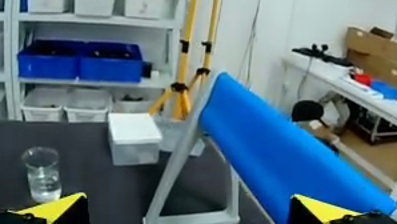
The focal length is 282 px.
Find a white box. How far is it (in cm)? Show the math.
Location: (136, 139)
Edge pixels: (109, 140), (161, 140)
Apparent span = 161 - 109 = 52 px
True span ≈ 10.9 cm
Distance from the camera = focal length · true span / apparent span = 282 · 10.9 / 52 = 59.1 cm
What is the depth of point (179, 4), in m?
2.115
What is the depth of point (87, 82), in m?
1.749
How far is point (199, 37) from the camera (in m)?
2.439
